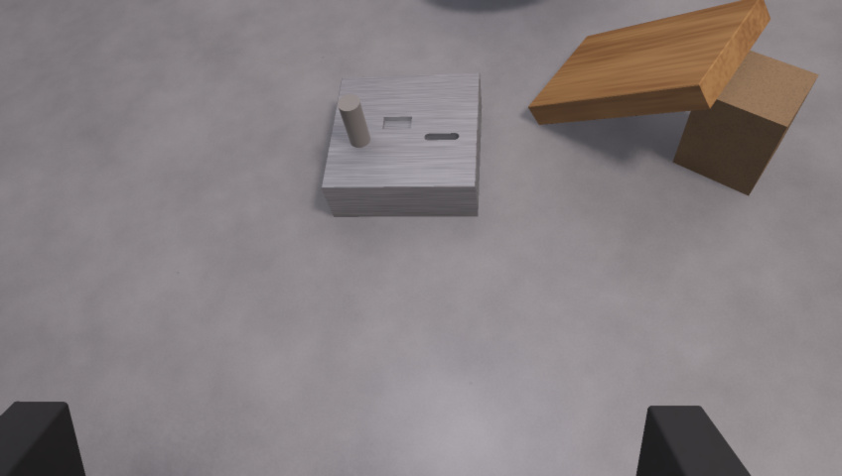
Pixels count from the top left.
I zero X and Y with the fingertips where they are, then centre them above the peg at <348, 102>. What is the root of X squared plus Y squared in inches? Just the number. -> 9
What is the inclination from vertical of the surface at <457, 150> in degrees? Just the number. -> 90
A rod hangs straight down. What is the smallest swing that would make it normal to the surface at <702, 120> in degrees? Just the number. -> 90
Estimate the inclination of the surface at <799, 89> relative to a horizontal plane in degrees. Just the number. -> 0
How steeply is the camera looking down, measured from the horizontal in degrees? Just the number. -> 58
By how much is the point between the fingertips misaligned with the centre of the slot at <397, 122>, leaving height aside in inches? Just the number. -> 9
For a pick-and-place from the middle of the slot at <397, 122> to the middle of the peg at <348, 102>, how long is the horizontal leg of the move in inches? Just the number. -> 1
